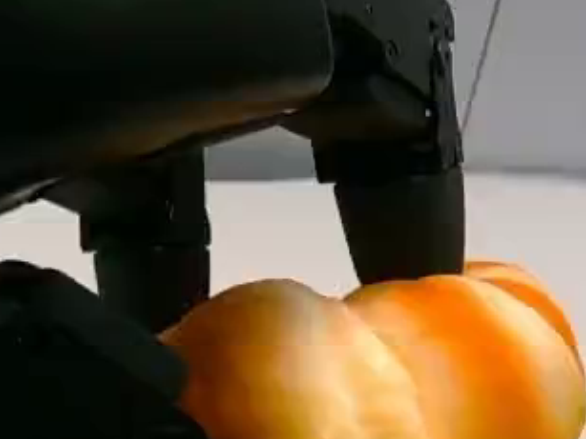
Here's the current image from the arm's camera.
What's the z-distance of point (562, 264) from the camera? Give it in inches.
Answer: 15.1 inches
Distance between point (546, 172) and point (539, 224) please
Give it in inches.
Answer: 2.4 inches
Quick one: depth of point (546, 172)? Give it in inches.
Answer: 18.3 inches
